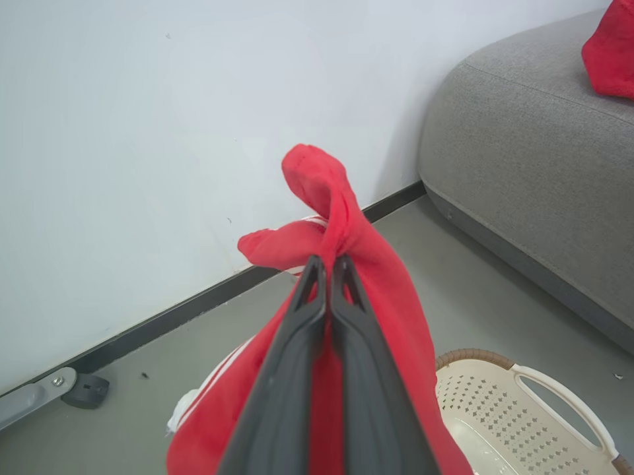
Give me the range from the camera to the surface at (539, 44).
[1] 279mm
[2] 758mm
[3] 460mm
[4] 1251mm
[3]
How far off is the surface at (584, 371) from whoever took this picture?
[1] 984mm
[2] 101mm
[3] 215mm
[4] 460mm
[4]
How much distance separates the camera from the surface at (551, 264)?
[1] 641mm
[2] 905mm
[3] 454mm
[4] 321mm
[3]
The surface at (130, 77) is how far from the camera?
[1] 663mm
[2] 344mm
[2]
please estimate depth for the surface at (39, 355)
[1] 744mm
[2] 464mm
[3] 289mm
[2]
